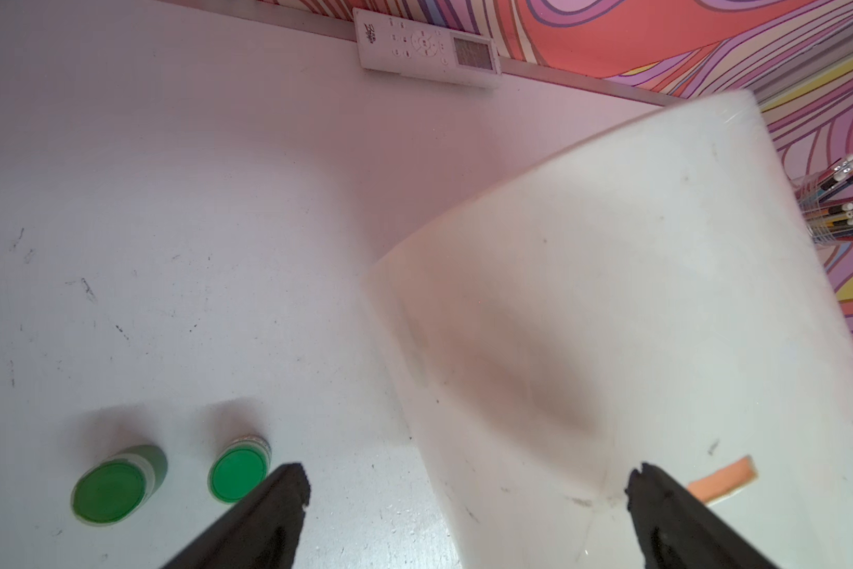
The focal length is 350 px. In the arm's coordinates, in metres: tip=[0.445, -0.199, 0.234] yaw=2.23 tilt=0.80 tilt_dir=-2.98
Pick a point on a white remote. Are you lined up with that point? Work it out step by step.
White remote: pixel (426, 49)
Where the gripper would land, going straight down: (351, 408)
Offset right in the picture ≈ 0.047 m
Offset up in the picture ≈ 0.322 m
Picture right, in the arm's axes = (cos(yaw), sin(yaw)) = (cos(2.23), sin(2.23)) = (-0.612, 0.790)
Picture up, in the arm's axes = (-sin(yaw), cos(yaw)) = (-0.790, -0.612)
Move = offset right * picture right + offset up * picture up = 0.047 * (-0.612, 0.790) + 0.322 * (-0.790, -0.612) = (-0.283, -0.160) m
New position = tip + move = (0.445, -0.199) + (-0.283, -0.160) = (0.162, -0.359) m
Length of the move = sqrt((-0.283)^2 + (-0.160)^2) = 0.325 m
Lined up (within 0.02 m)? 0.325 >= 0.02, so no
